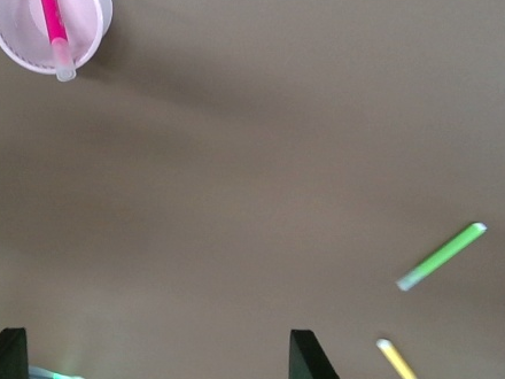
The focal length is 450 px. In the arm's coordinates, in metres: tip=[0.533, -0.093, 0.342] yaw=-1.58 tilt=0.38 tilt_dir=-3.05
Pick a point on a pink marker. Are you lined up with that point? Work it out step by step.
Pink marker: pixel (63, 60)
Spot straight below the gripper: (163, 83)
Error right in the picture ≈ -0.078 m
Error up in the picture ≈ 0.050 m
Picture right, in the arm's axes = (cos(yaw), sin(yaw)) = (cos(-1.58), sin(-1.58)) = (-0.009, -1.000)
Picture up, in the arm's axes = (-sin(yaw), cos(yaw)) = (1.000, -0.009)
Move = error right × picture right + error up × picture up = -0.078 × (-0.009, -1.000) + 0.050 × (1.000, -0.009) = (0.051, 0.078) m
Goal = tip + move = (0.533, -0.093) + (0.051, 0.078) = (0.584, -0.015) m
Length of the move = √(0.051² + 0.078²) = 0.093 m
Lined up (within 0.02 m)? 0.093 ≥ 0.02, so no
